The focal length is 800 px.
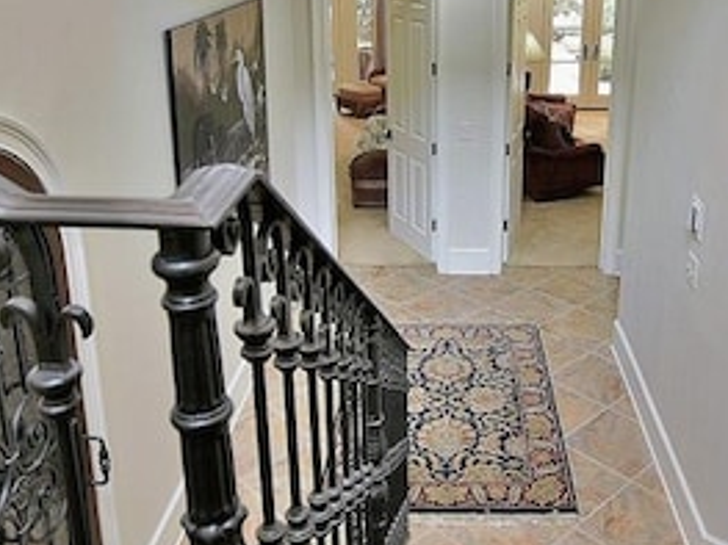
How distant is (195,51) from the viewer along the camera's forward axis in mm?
3553

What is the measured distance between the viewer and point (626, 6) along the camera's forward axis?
540cm

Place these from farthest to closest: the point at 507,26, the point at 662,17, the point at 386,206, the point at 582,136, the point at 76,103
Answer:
1. the point at 582,136
2. the point at 386,206
3. the point at 507,26
4. the point at 662,17
5. the point at 76,103

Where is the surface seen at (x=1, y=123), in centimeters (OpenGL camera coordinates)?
(-92, 40, -216)

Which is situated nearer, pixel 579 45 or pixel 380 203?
pixel 380 203

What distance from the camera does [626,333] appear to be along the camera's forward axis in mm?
4667

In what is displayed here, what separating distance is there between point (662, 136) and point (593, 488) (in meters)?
1.74

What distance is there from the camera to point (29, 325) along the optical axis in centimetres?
82

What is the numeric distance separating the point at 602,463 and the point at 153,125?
8.83 ft

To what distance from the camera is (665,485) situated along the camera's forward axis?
3826 millimetres

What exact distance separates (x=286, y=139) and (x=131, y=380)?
2602 millimetres

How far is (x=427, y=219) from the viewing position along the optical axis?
20.5ft

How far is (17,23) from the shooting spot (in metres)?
2.22

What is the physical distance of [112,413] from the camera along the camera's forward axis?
3009mm

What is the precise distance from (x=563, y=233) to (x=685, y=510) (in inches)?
143

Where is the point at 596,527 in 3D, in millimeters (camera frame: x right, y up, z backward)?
(1062, -1122, -3721)

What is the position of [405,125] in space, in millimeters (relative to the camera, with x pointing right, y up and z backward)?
(340, 1171, -6238)

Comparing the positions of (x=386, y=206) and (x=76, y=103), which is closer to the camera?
(x=76, y=103)

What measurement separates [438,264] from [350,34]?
641 cm

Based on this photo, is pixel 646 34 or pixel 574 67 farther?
pixel 574 67

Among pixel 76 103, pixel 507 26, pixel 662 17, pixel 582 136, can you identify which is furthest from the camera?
pixel 582 136

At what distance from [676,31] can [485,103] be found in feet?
7.34

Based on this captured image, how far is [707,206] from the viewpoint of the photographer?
3.05m
